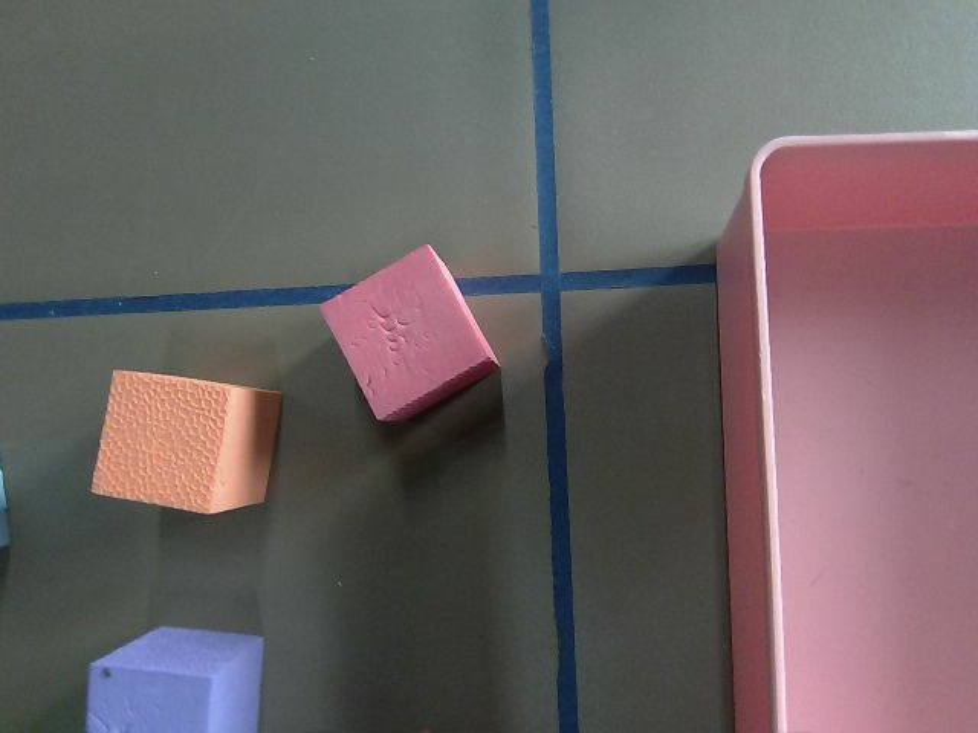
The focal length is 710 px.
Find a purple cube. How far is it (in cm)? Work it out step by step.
Position in the image: (188, 680)
Edge pixels: (89, 680), (260, 680)
Apparent span = 260 − 89 = 171 px
True span ≈ 8.2 cm
Distance from the camera = focal length × true span / apparent span = 710 × 8.2 / 171 = 34.0 cm
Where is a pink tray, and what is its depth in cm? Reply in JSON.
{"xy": [847, 251], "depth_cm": 36.6}
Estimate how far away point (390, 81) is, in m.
0.40
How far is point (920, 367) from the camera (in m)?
0.36
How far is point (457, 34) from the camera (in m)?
0.40
